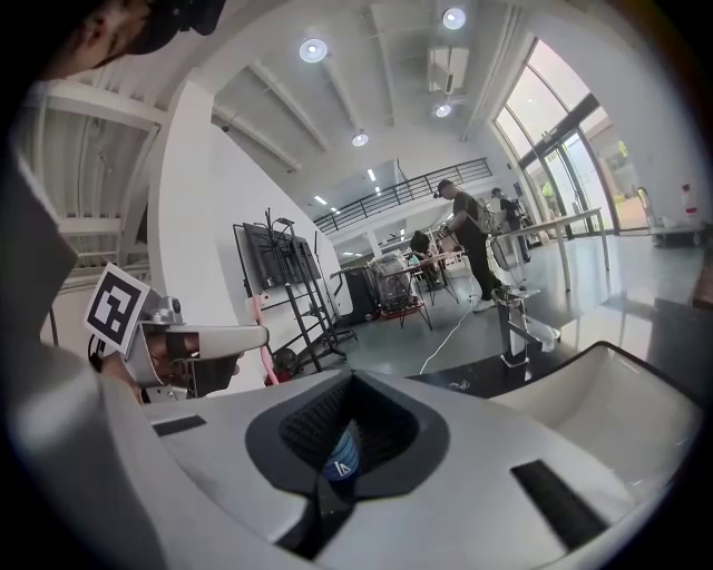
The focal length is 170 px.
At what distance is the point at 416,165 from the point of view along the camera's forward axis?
16.145 ft

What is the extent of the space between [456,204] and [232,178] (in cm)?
268.8

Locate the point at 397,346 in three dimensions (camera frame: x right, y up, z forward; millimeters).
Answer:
(409, -638, 1600)

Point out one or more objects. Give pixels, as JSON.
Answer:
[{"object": "toothbrush", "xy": [264, 356]}]

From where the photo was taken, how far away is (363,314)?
2.82 metres

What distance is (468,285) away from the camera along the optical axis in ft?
8.90

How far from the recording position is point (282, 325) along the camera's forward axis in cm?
176.3

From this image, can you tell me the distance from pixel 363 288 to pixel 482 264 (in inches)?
70.94

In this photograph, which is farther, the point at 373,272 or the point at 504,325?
the point at 373,272

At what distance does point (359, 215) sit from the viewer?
5.73 m

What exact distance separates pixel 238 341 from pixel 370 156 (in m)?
6.69

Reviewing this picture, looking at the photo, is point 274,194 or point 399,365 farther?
point 274,194

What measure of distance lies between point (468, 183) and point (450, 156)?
1.22 m

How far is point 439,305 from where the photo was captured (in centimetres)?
230.7

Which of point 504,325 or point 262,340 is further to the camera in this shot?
point 504,325

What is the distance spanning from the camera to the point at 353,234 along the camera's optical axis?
5434mm

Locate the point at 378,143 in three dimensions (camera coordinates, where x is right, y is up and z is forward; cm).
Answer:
(74.2, 476.6, 470.0)

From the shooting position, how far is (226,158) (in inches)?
60.60
